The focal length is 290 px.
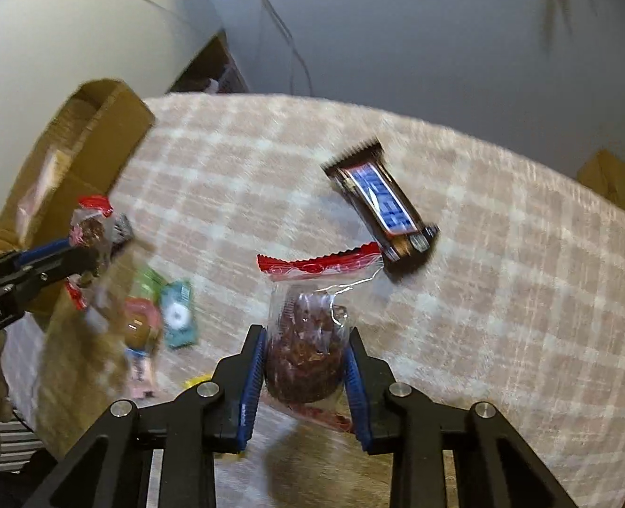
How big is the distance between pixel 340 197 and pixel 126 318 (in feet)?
0.57

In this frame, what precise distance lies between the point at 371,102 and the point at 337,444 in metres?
0.72

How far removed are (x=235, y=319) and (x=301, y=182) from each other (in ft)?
0.33

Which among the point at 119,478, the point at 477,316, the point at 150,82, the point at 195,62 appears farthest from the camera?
the point at 195,62

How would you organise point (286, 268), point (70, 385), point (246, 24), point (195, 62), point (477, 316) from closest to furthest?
point (286, 268) < point (477, 316) < point (70, 385) < point (246, 24) < point (195, 62)

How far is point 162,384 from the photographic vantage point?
0.17m

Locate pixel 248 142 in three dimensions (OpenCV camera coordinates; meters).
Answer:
(-0.050, -0.089, 0.216)

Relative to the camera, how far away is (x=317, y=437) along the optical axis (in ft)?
0.48

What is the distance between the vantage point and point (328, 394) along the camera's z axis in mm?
102

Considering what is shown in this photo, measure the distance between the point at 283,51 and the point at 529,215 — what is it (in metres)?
0.66

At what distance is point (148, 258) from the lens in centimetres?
20.3

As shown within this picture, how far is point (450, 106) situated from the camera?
1.820ft

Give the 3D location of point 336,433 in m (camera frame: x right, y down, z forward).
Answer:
(0.015, 0.103, 0.144)

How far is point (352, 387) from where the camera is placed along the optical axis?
0.284 feet

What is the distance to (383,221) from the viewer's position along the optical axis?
0.519 ft

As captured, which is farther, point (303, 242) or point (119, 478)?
point (303, 242)

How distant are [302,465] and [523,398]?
14.2 cm

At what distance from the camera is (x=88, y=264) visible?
15.7 centimetres

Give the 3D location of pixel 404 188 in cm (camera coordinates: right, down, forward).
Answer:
(6.0, -4.3, 18.1)

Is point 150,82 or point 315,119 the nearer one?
point 315,119

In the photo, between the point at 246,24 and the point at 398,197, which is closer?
the point at 398,197

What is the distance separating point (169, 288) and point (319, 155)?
0.472 feet

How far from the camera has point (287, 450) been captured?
0.14 meters
